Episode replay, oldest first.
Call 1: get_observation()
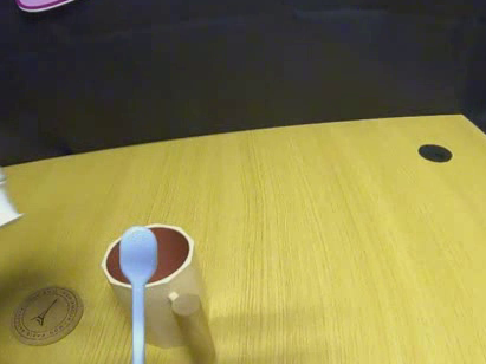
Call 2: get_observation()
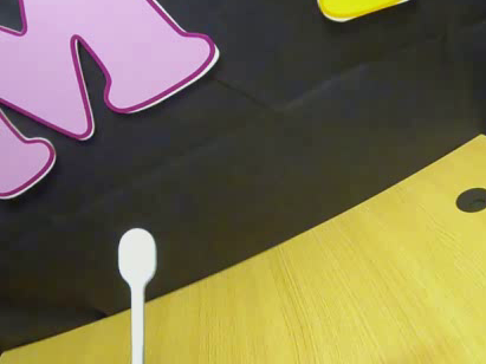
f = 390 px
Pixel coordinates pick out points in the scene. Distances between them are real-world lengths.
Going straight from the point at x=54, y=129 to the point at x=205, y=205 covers 23.5cm.
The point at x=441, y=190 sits 51.7cm from the camera.
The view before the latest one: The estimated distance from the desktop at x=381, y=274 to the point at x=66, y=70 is 54.5cm.
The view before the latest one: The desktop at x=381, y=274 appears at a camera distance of 36.0cm.
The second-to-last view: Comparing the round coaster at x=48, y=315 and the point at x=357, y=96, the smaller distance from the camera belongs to the round coaster at x=48, y=315.
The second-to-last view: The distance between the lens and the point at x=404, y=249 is 38.5cm.
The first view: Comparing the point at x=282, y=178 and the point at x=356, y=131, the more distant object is the point at x=356, y=131.
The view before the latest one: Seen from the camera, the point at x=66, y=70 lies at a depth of 53.3cm.
